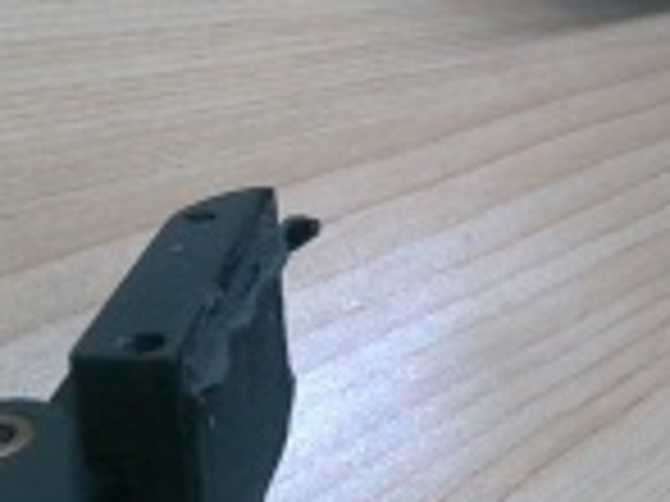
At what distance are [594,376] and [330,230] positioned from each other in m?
0.061

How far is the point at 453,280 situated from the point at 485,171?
0.036 metres

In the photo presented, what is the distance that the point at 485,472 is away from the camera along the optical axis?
0.571ft

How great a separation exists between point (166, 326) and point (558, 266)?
146mm

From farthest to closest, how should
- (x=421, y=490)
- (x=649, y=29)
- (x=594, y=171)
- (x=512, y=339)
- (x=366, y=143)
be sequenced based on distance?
(x=649, y=29)
(x=594, y=171)
(x=366, y=143)
(x=512, y=339)
(x=421, y=490)

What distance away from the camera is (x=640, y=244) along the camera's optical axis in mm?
228

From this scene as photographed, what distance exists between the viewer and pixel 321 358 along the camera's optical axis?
7.02 inches

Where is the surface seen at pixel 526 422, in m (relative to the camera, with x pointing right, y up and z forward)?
(0.037, -0.033, 0.184)

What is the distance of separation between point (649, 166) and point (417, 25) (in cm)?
6.9

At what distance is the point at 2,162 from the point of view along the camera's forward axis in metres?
0.183

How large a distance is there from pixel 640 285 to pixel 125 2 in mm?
129

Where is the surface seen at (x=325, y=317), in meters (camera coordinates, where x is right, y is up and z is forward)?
(-0.001, -0.012, 0.184)

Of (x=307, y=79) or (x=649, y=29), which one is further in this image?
(x=649, y=29)

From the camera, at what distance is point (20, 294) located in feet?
0.548

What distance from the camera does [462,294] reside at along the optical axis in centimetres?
19.9

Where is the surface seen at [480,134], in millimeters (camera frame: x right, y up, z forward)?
(35, 27, 233)

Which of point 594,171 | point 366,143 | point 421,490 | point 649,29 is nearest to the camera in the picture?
point 421,490

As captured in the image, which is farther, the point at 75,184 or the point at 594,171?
the point at 594,171

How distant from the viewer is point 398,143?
8.71 inches

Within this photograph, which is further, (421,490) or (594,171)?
(594,171)

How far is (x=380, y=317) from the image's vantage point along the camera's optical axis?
7.43 inches

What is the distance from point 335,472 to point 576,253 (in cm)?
8.4

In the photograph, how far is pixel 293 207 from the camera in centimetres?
19.9
